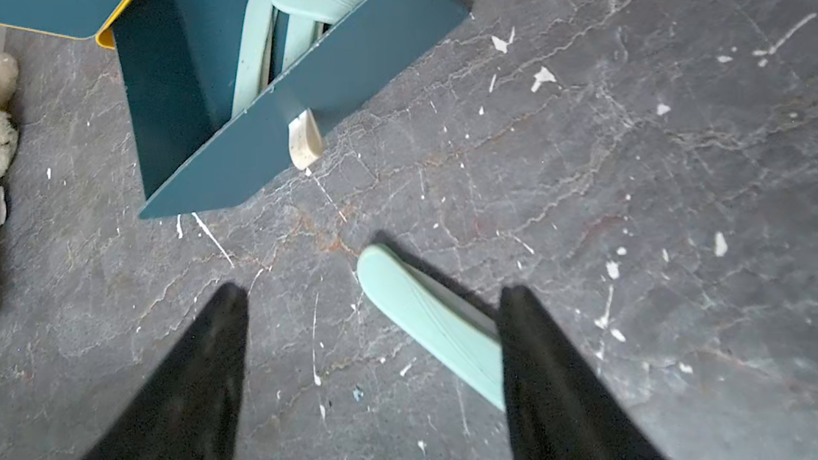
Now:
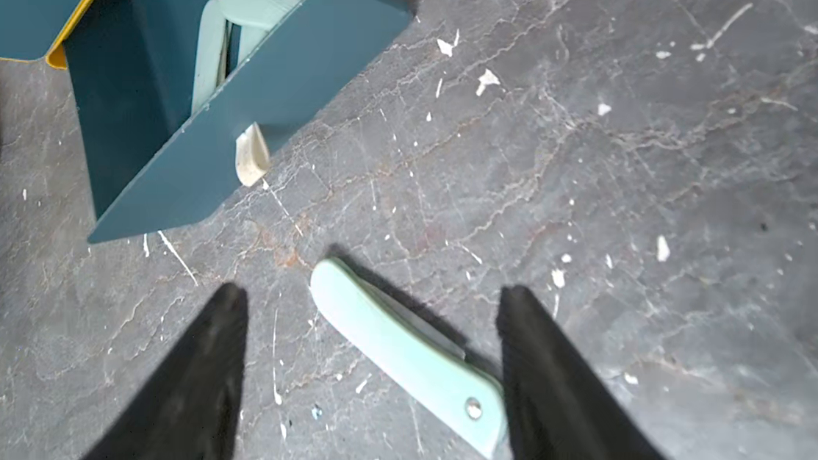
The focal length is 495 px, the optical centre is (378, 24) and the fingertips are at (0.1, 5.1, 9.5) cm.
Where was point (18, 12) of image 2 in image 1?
out of view
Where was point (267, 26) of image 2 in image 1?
[322, 16]
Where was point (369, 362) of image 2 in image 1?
[415, 345]
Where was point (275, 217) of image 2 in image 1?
[317, 203]
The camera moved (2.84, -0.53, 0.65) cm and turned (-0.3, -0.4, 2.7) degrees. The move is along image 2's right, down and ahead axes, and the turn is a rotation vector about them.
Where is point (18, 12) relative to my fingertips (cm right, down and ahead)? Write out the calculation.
Match in image 1: out of view, so can't triangulate
Depth by eye ~ 25.5 cm
Right of the camera = (x - centre x) * depth / focal length = (18 - 378) * 25.5 / 495 = -18.5 cm
Down from the camera = (y - centre y) * depth / focal length = (12 - 24) * 25.5 / 495 = -0.6 cm
From the fingertips = (right, down, depth) - fingertips = (-18.5, -0.6, 25.5) - (0.1, 5.1, 9.5) = (-18.6, -5.7, 16.0) cm
Between the fingers? no
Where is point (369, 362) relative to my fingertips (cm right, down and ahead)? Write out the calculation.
Match in image 1: (415, 345)
Lens distortion: small
Corrected for the turn = (415, 345) rotated by (0.3, 0.4, -2.7) degrees = (433, 339)
Parallax in x = 433 - 369 = 64 px
Pixels from centre = 433 - 378 = 55 px
Depth = (focal length * move right - pixels from centre * move ahead) / parallax = (495 * 2.84 - 55 * 0.65) / 64 = (1405.8 - 35.75) / 64 = 1370.05 / 64 = 21.4 cm
Right of the camera ~ -0.4 cm
Down from the camera ~ 13.6 cm
From the fingertips = (right, down, depth) - fingertips = (-0.4, 13.6, 21.4) - (0.1, 5.1, 9.5) = (-0.5, 8.5, 11.9) cm
Between the fingers? no
